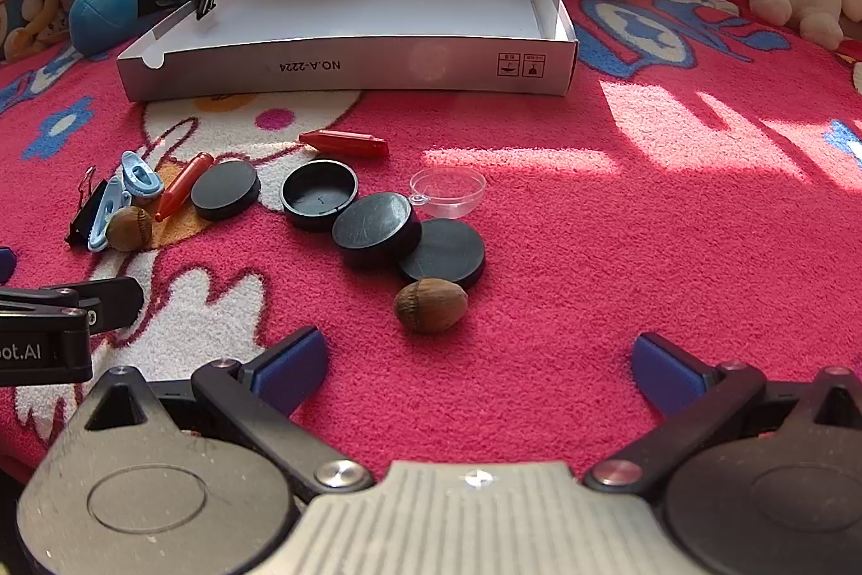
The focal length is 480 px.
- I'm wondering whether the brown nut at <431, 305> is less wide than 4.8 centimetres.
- Yes
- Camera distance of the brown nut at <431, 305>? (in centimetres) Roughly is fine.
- 15 centimetres
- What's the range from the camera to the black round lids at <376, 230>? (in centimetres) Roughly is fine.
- 17 centimetres
